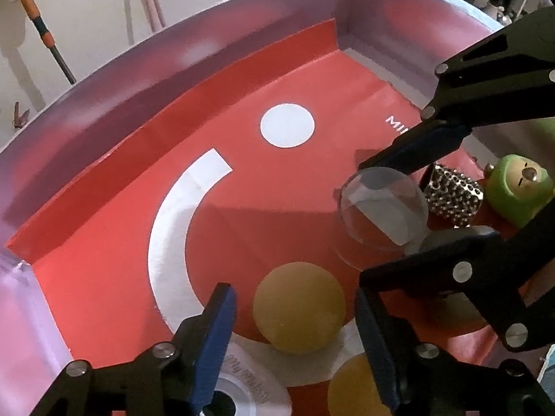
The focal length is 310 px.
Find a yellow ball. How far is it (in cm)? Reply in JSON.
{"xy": [299, 314], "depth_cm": 11.7}
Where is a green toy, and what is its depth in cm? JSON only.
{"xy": [519, 190], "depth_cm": 12.7}
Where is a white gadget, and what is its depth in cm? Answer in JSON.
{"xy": [242, 413], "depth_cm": 9.3}
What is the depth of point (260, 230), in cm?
15.1
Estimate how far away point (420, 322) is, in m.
0.129
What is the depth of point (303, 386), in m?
0.119
